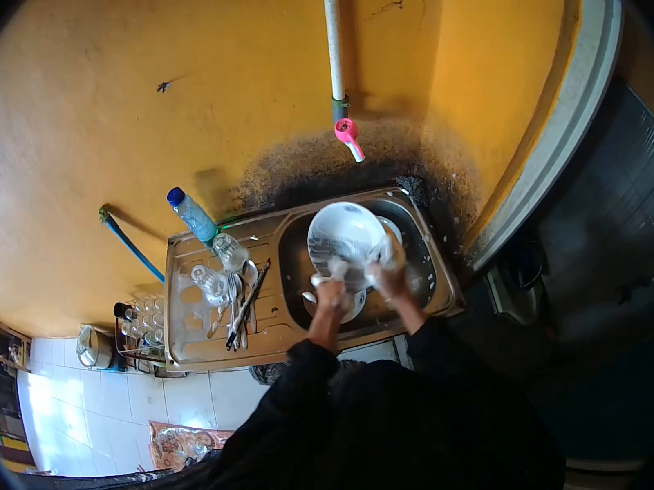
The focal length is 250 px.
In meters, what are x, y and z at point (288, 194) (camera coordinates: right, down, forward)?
(-0.104, -0.136, 0.665)

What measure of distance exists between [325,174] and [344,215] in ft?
0.573

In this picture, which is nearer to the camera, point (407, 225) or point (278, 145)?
point (278, 145)

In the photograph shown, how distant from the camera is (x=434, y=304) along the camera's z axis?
1.683 ft

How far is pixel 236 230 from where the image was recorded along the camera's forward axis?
72.7 cm

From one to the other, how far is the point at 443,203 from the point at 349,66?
0.370 meters

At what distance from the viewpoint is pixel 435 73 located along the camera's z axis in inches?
15.64

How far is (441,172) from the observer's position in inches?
20.71

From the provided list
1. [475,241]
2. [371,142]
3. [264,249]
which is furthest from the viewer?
[264,249]

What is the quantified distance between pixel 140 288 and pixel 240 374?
73.9 cm

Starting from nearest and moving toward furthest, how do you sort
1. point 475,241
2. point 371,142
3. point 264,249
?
1. point 475,241
2. point 371,142
3. point 264,249

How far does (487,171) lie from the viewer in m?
0.352

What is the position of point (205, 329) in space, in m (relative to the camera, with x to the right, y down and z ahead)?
(-0.299, 0.207, 0.545)

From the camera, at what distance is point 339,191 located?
68.4 centimetres

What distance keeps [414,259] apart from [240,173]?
492mm

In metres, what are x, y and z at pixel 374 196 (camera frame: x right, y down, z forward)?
(0.135, -0.138, 0.700)

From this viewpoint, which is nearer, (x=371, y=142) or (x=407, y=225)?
(x=371, y=142)

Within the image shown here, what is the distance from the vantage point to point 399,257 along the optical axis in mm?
418

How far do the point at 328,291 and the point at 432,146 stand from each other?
0.411 m

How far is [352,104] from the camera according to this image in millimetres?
456

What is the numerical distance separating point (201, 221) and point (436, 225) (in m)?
0.591

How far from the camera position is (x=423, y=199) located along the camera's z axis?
629 mm
